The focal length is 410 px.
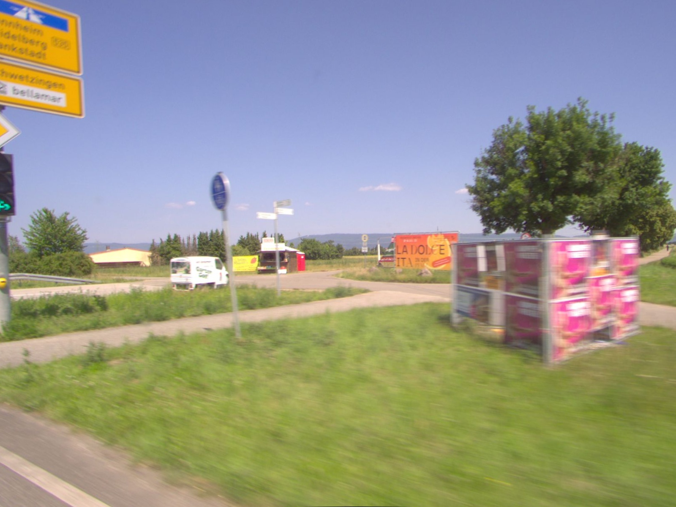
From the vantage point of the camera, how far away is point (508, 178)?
28729mm

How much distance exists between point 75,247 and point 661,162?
57.3m

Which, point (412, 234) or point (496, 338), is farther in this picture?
point (412, 234)

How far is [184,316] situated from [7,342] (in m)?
3.56

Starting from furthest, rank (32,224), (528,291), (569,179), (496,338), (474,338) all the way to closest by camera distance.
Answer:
(32,224) > (569,179) > (474,338) > (496,338) > (528,291)

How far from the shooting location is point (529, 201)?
2671 centimetres

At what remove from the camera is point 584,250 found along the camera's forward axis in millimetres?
6292

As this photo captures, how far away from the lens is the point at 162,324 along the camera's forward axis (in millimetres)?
9549

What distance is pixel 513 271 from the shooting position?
267 inches

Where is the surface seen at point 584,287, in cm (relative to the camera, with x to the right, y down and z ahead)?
(388, 52, 635)

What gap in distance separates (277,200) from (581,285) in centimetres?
1046

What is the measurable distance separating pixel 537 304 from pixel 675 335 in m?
3.55

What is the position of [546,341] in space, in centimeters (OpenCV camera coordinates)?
(338, 137, 654)

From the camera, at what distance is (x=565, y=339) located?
5.97 m

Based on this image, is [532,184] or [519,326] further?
[532,184]

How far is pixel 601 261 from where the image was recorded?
22.0ft

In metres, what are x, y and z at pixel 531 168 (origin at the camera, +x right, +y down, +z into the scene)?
(12.97, -5.47, 27.32)

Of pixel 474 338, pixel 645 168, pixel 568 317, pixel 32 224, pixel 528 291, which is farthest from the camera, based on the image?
pixel 645 168

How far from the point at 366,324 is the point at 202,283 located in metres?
10.8

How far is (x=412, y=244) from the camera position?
30.0 meters

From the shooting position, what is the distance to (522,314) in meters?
6.51

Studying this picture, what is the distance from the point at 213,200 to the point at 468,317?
17.8ft

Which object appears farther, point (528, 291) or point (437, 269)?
point (437, 269)
